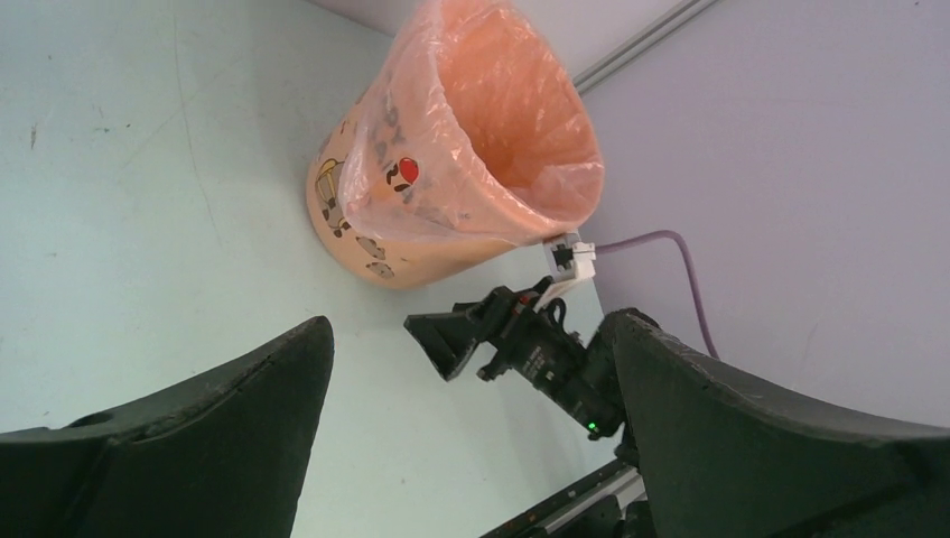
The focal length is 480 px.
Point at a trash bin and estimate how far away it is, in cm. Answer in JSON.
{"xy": [456, 174], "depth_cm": 35.7}
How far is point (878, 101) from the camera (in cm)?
68.1
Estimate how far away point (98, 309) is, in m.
0.371
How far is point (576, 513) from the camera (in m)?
0.666
